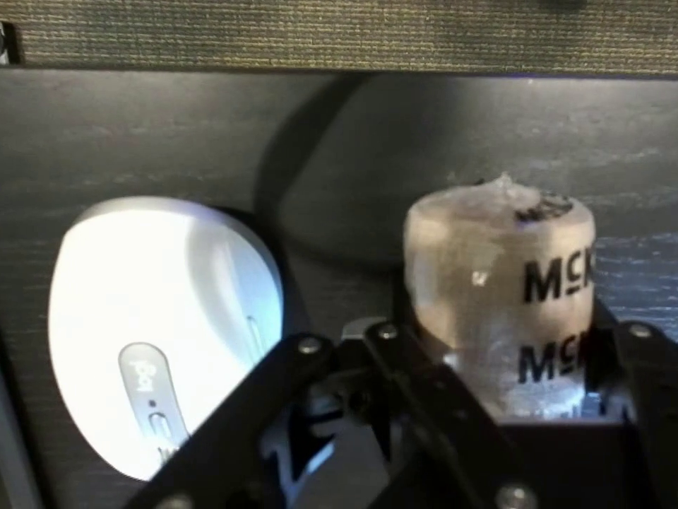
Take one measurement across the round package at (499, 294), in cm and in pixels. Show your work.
True span ≈ 4.8 cm
Edge pixels: (407, 293), (594, 297)
Span in the image = √((594 − 407)² + (297 − 293)²) = 187 px
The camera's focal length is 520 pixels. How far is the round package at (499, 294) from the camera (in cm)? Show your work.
Depth = focal length × true span ÷ span in the image = 520 × 4.8 ÷ 187 = 13.3 cm
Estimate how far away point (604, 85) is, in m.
0.155
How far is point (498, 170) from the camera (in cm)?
16.1
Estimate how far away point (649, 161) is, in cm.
16.1
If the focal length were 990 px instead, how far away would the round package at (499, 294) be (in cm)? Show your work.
Depth = focal length × true span ÷ span in the image = 990 × 4.8 ÷ 187 = 25.4 cm
